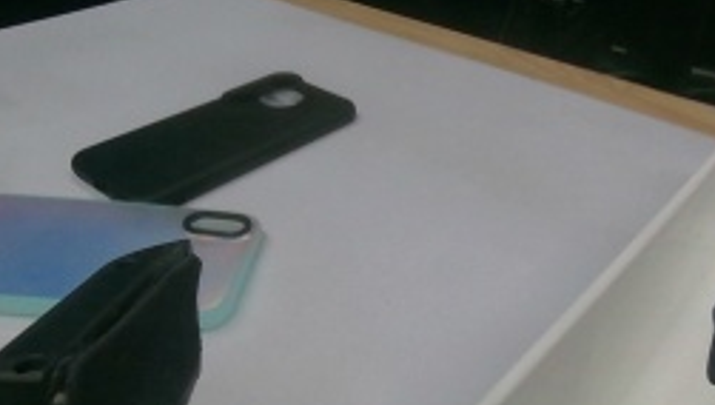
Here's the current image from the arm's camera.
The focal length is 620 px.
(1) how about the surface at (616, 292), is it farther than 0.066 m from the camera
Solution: Yes.
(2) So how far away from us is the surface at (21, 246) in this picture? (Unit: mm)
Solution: 290 mm.
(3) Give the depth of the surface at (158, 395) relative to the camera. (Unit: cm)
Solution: 8.1 cm.
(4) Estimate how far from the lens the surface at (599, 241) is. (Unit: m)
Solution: 0.305 m.
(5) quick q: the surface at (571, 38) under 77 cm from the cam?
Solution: No.
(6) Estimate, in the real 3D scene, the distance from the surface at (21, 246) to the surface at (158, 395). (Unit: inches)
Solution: 9.6 in.
